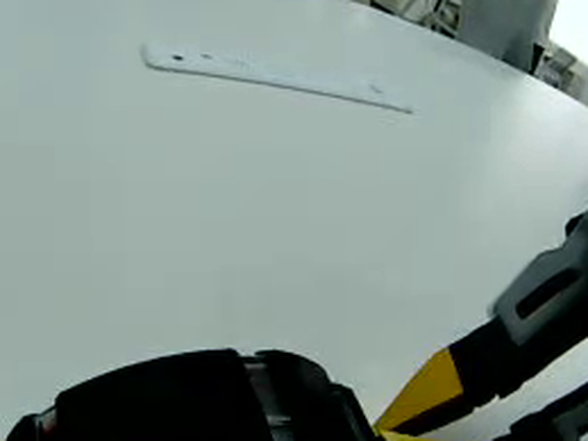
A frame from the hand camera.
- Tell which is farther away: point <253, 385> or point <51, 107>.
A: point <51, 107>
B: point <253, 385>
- A
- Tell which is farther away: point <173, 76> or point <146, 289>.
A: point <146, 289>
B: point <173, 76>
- B
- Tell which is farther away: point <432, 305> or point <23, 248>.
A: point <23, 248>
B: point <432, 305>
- B
